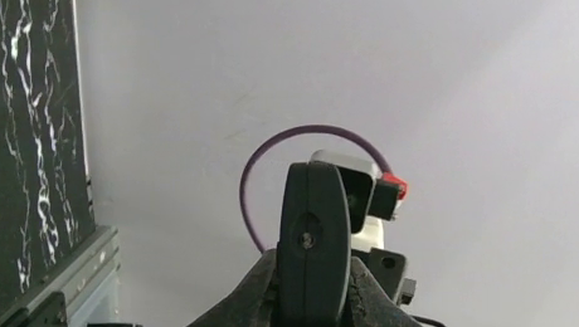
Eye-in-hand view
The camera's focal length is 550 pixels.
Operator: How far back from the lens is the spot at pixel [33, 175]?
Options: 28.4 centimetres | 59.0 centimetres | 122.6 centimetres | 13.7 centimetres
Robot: 59.0 centimetres
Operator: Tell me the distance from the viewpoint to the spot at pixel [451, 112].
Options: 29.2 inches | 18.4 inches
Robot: 29.2 inches
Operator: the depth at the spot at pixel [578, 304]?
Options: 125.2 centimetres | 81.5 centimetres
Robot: 81.5 centimetres
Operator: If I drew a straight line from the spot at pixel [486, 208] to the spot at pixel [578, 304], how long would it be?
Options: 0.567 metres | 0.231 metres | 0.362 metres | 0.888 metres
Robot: 0.231 metres
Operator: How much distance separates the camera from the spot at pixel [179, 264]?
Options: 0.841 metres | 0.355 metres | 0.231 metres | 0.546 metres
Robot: 0.841 metres
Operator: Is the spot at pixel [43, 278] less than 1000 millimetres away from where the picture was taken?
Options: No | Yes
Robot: Yes
